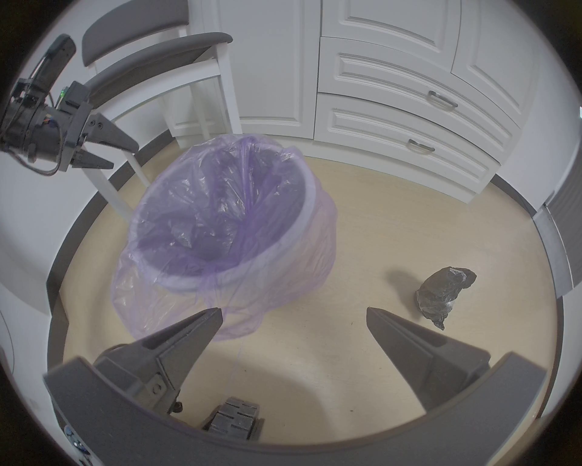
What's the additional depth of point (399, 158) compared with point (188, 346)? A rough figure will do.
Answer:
44 cm
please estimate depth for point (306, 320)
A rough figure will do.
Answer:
30 cm
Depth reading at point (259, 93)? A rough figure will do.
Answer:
45 cm
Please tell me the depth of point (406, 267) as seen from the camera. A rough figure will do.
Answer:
36 cm
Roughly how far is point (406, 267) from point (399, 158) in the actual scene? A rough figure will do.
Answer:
41 cm
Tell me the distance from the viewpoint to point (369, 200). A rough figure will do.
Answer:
49 cm
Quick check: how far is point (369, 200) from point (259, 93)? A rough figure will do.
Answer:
55 cm
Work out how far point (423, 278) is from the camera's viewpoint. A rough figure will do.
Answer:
33 cm
